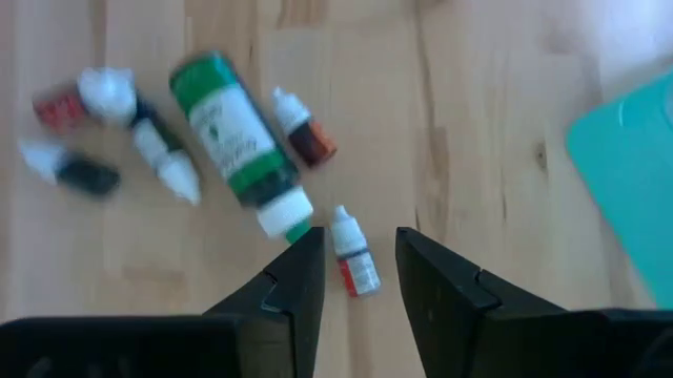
<question>Tell me if the small dark food coloring bottle near x=64, y=167 would slide into a 0.7 cm opening without touching the sides. Reply YES or NO.</question>
<answer>NO</answer>
<question>Find the depth of the small dark food coloring bottle near x=64, y=167. Round it.</question>
<answer>17 cm</answer>
